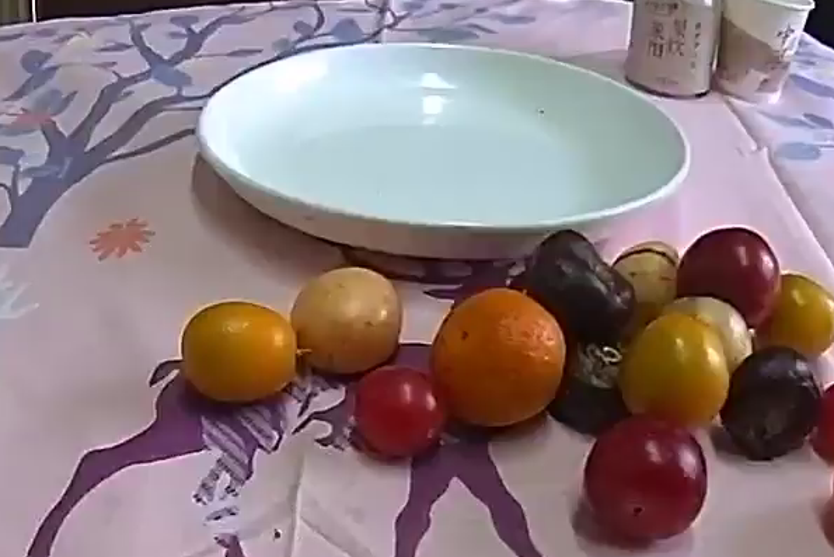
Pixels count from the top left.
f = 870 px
Query: Which of the paper cup or the fruit located at column 499, row 348 is the shorter distance from the camera? Use a full sentence.
Result: Between the fruit located at column 499, row 348 and the paper cup, the nearer to the camera turns out to be the fruit.
Query: How wide does the fruit located at column 499, row 348 measure? Use a full sentence.
Result: The span of the fruit located at column 499, row 348 from edge to edge is 4.4 centimetres.
Query: I'd like to know the distance between the can located at column 679, row 0 and the paper cup located at column 764, row 18. Use a full sentence.
Result: The 3D distance between the can located at column 679, row 0 and the paper cup located at column 764, row 18 comes to 6.5 centimetres.
